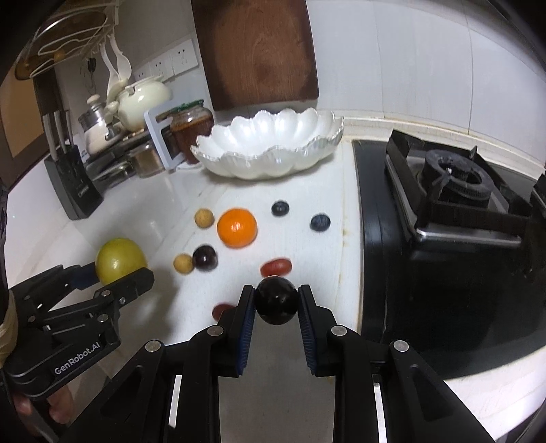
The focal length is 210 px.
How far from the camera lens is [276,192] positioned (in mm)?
306

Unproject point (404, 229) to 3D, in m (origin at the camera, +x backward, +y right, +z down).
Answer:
(-0.206, 0.146, -0.005)

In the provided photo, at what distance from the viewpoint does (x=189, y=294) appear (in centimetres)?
19.8

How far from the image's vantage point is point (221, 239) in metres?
0.23

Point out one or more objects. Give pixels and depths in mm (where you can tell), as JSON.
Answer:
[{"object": "white scalloped bowl", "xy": [270, 147]}, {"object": "dark round plum", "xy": [275, 301], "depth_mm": 105}, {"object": "dark grape", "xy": [205, 258], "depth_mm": 205}, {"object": "black gas stove", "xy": [454, 218], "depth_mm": 160}]

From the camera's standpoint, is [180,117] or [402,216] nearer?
[402,216]

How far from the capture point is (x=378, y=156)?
0.34 metres

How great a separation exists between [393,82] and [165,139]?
544mm

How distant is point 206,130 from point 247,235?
32.3cm

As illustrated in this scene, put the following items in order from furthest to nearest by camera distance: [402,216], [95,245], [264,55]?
[264,55]
[95,245]
[402,216]

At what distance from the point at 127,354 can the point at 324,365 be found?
0.680 feet

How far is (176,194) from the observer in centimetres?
36.6

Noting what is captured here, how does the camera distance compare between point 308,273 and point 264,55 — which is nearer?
point 308,273

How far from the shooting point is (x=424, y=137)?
0.38 m

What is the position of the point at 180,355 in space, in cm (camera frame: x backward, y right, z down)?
(-6.3, -3.6, 4.6)

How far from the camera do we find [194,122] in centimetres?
38.1

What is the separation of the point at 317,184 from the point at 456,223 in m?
0.20

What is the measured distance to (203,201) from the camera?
0.33 meters
